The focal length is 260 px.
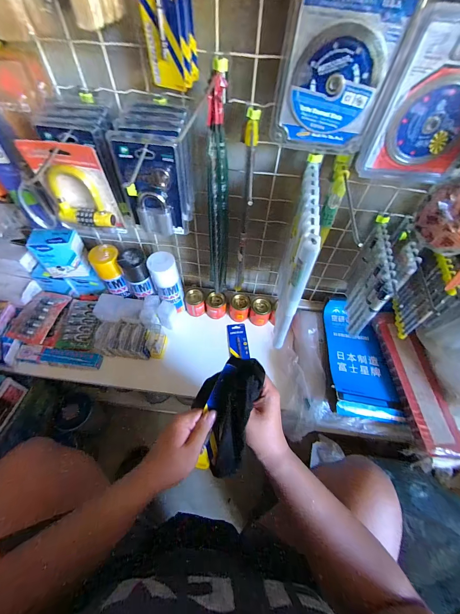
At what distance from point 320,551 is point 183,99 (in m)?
0.660

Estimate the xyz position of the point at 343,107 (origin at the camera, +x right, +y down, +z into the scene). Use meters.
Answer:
(0.148, -0.260, 0.343)

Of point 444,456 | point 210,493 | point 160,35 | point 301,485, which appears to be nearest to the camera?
point 160,35

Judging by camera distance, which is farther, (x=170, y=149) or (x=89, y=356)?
(x=89, y=356)

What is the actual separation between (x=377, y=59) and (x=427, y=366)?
57.0cm

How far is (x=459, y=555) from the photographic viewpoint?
21.02 inches

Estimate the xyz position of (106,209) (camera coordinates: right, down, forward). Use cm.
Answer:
(-19.0, -15.0, 40.6)

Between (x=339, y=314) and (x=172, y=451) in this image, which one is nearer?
(x=172, y=451)

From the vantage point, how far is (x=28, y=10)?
271 mm

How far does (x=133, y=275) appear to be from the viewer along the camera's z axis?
612mm

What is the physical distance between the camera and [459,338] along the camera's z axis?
1.728ft

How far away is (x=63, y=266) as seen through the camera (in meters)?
0.634

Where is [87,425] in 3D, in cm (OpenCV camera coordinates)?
(-43.3, 36.2, 80.1)

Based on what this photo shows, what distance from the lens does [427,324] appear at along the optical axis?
0.571 metres

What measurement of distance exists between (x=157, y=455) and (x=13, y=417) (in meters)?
0.513

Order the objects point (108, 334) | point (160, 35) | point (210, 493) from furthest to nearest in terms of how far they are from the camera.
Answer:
point (210, 493) → point (108, 334) → point (160, 35)

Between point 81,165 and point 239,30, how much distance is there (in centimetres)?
27.5

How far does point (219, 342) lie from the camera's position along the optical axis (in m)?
0.856

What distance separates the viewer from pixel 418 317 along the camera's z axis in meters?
0.502

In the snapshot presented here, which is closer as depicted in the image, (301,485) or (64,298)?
(301,485)

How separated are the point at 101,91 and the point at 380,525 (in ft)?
2.594

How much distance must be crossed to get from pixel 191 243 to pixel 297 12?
1.415 ft

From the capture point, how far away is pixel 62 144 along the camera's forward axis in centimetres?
34.0
